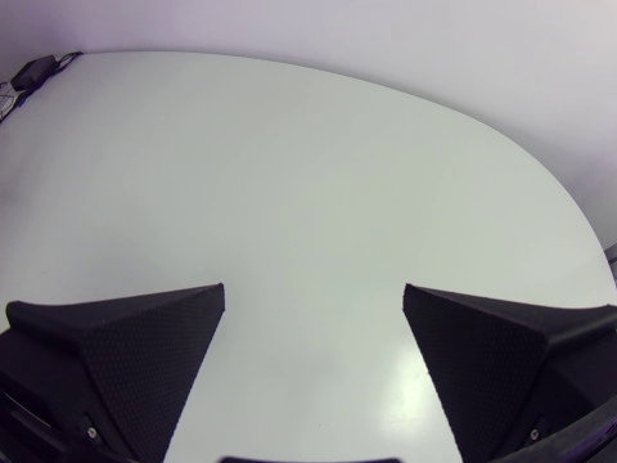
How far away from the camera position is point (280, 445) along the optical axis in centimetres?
25.8

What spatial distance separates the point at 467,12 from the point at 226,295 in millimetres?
542

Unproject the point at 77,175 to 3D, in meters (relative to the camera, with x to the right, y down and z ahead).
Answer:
(-0.420, -0.094, 0.402)

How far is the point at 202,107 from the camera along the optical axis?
1.517 feet

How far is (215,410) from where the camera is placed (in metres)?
0.272

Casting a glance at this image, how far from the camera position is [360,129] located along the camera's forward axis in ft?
1.453

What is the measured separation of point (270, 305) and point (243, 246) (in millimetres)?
81

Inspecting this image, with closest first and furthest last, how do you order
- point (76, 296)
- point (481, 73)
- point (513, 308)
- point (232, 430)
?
point (513, 308) < point (232, 430) < point (76, 296) < point (481, 73)

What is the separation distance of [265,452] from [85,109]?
72.5 centimetres

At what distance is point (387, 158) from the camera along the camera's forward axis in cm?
41.8

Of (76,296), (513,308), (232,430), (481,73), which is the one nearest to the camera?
(513,308)

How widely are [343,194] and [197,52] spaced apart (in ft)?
1.694

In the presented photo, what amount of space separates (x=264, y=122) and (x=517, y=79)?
0.460m

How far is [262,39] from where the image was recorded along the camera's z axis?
49.7 cm

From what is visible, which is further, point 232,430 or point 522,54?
point 522,54

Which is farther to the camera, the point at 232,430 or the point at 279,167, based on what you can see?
the point at 279,167

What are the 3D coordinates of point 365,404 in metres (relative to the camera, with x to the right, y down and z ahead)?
(0.061, 0.192, 0.280)

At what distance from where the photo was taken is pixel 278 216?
374mm

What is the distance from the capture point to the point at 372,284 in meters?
0.339

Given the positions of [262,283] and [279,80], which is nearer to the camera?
[262,283]

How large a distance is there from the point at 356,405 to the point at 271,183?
0.989 feet

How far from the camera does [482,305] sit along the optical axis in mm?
66

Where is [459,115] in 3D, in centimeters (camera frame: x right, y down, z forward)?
(28.7, -21.9, 47.2)
